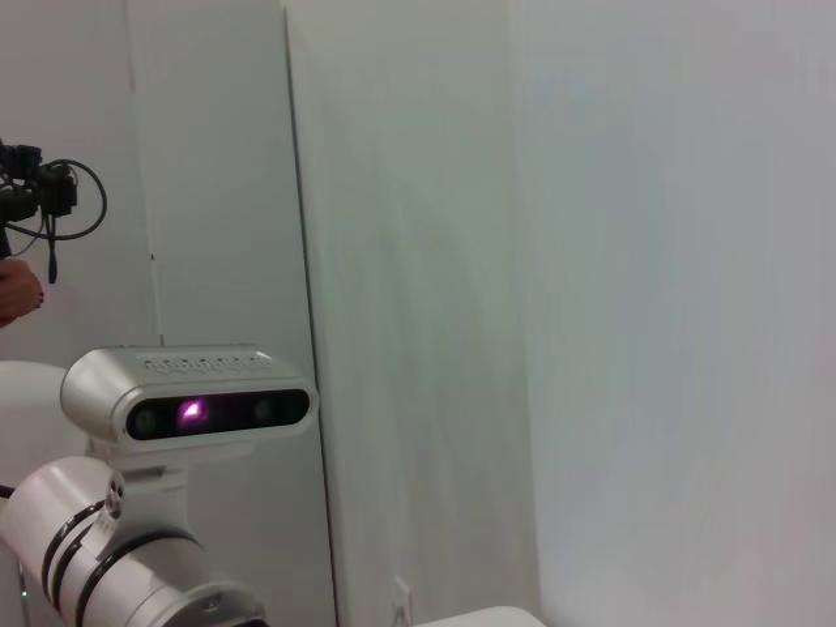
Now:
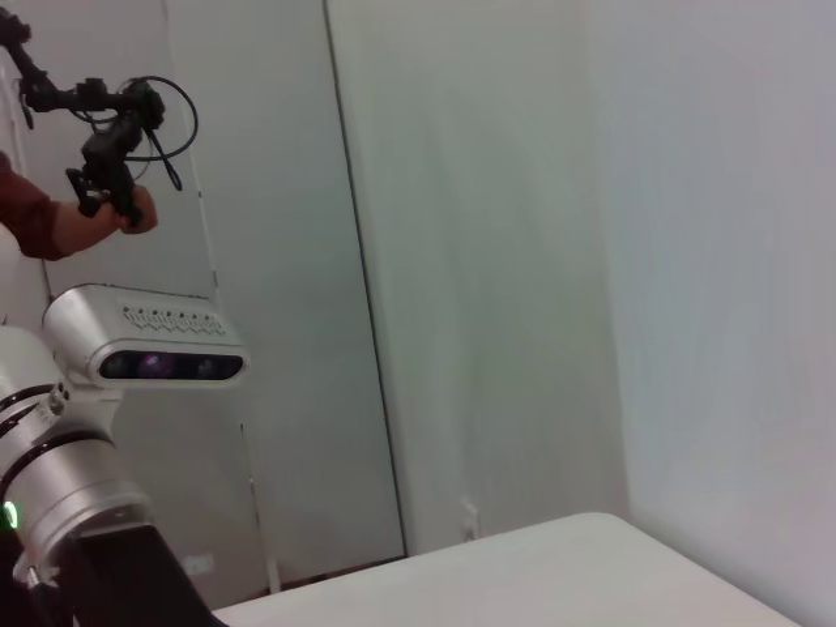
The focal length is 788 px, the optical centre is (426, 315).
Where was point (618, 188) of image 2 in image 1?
[539, 301]
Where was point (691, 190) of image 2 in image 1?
[600, 311]
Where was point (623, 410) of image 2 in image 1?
[539, 509]
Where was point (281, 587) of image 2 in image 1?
out of view
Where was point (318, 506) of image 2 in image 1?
[251, 577]
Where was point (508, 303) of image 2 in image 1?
[447, 386]
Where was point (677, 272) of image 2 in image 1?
[587, 384]
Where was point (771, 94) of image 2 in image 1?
[665, 238]
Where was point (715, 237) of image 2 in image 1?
[619, 357]
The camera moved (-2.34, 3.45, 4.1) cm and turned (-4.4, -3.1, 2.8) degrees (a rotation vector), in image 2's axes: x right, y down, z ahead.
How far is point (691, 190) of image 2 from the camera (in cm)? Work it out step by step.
Same point in image 1: (600, 311)
Lens distortion: small
With the camera's turn undone = (600, 311) rotated by (4.4, 3.1, -2.8) degrees = (644, 240)
Shift in y = 240 - 190 = 50 px
Pixels from centre = 240 - 315 = -75 px
Depth = (focal length * move down - pixels from centre * move ahead) / shift = (788 * 3.45 - (-75) * 4.1) / 50 = (2718.6 - (-307.5)) / 50 = 3026.1 / 50 = 60.5 cm
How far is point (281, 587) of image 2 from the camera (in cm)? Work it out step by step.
Same point in image 1: out of view, so can't triangulate
Depth ≈ 221.9 cm
